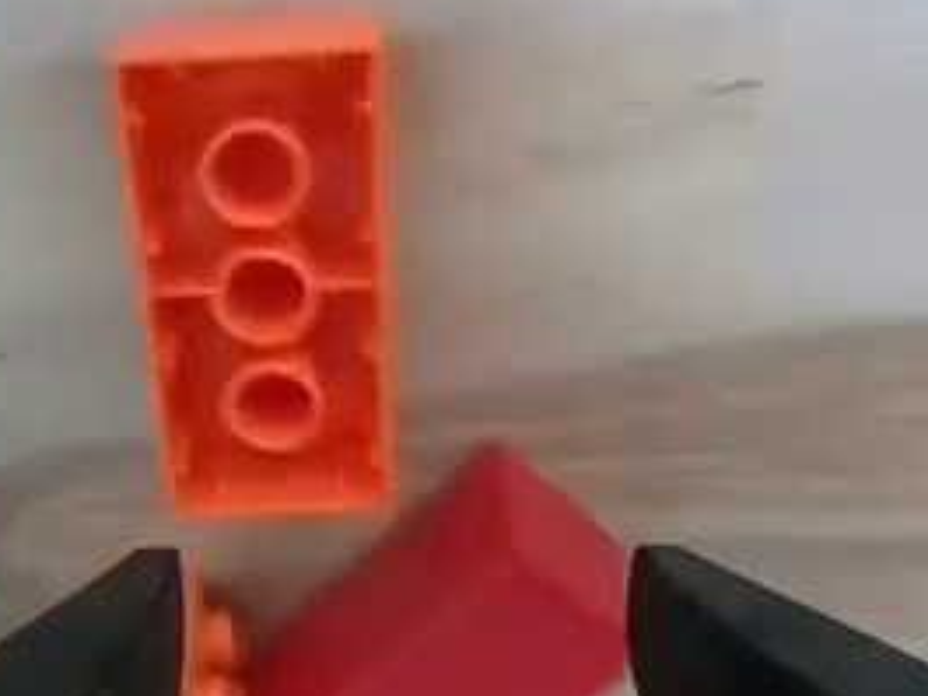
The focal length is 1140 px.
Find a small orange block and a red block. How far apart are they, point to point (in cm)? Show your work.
Small orange block: at (253, 110), depth ≈ 14.4 cm
Red block: at (446, 652), depth ≈ 16.7 cm
Difference across the image ≈ 7.9 cm
Depth difference = 16.7 − 14.4 = 2.3 cm
Total distance = √(difference across the image² + depth difference²) = √(7.9² + 2.3²) = 8.2 cm
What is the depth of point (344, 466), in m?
0.17
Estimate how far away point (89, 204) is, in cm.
16.6
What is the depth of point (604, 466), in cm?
18.9
